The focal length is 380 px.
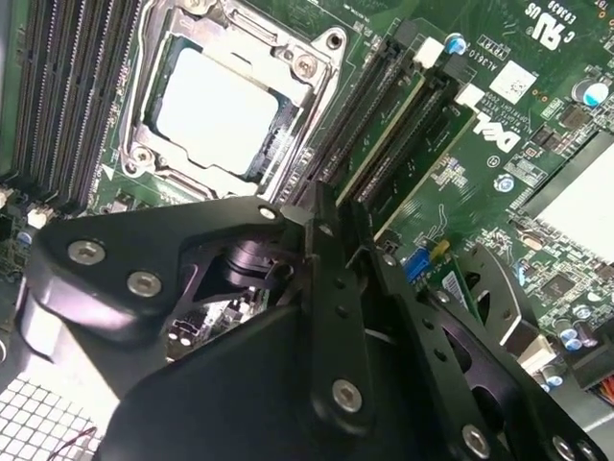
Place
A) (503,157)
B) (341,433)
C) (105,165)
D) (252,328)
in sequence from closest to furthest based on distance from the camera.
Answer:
(341,433) < (252,328) < (503,157) < (105,165)

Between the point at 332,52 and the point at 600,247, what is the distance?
14.2 cm

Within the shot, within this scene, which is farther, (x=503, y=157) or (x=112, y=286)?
(x=503, y=157)

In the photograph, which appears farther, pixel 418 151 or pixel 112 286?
pixel 418 151

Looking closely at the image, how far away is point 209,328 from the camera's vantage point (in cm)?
23.0

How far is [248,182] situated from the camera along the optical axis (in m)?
0.17

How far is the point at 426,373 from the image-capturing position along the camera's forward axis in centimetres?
7.8

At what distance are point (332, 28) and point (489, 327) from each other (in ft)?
0.40

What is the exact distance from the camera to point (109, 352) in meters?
0.07

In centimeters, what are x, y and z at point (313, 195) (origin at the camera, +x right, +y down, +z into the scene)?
(0.3, -1.3, 15.7)

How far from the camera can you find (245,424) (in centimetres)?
6.1

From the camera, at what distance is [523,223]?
17.3cm

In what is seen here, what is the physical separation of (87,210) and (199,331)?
0.304 feet

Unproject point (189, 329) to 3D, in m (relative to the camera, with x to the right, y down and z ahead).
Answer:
(-0.069, 0.061, 0.226)

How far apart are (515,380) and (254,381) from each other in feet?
0.23

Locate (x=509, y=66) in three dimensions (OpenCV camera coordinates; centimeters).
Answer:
(7.7, -6.0, 14.1)

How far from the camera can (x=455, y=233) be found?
0.18 metres

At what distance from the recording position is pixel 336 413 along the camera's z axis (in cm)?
6.1

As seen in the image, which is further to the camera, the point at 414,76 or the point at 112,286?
the point at 414,76

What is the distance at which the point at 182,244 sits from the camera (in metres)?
0.09

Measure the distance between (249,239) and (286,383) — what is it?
0.05 meters

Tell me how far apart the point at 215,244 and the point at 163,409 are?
4.6 centimetres

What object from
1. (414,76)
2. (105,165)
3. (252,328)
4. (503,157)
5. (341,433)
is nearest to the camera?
(341,433)
